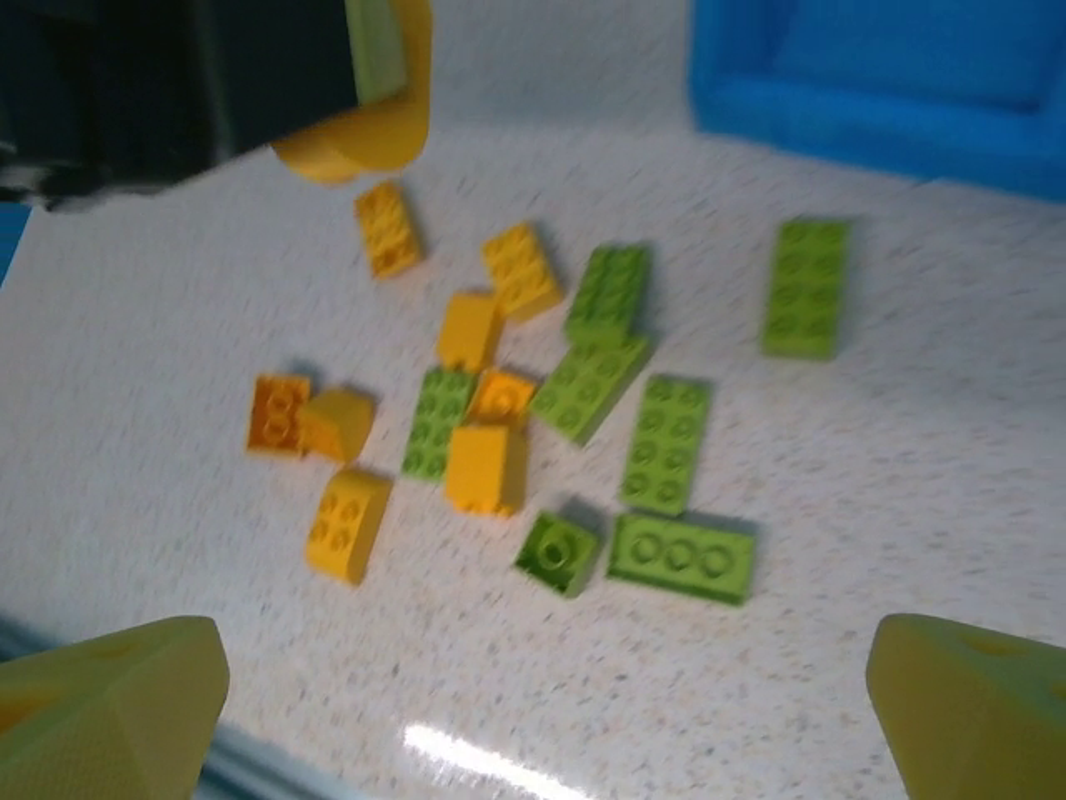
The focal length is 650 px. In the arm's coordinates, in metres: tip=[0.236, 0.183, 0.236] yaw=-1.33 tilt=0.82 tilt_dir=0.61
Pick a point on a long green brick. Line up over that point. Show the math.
Long green brick: at (806, 287)
Spot straight below the gripper: (724, 614)
Error right in the image ≈ 0.051 m
Error up in the image ≈ 0.145 m
Image right, in the arm's axes = (cos(yaw), sin(yaw)) = (cos(-1.33), sin(-1.33)) = (0.238, -0.971)
Image up, in the arm's axes = (-sin(yaw), cos(yaw)) = (0.971, 0.238)
Move = error right × image right + error up × image up = 0.051 × (0.238, -0.971) + 0.145 × (0.971, 0.238) = (0.153, -0.015) m
New position = tip + move = (0.236, 0.183) + (0.153, -0.015) = (0.389, 0.168) m
Distance to move = √(0.153² + (-0.015)²) = 0.154 m
Lined up to begin with (within 0.02 m)? 0.154 ≥ 0.02, so no
